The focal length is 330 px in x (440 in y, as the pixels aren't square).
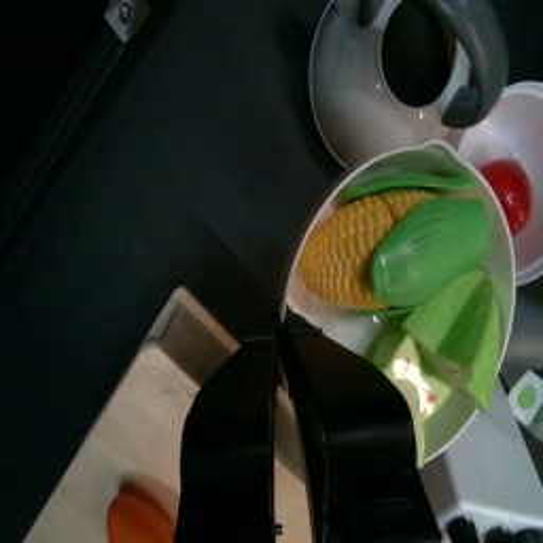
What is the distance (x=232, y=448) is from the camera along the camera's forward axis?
0.231 ft

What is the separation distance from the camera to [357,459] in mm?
71

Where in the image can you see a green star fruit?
[459,340]
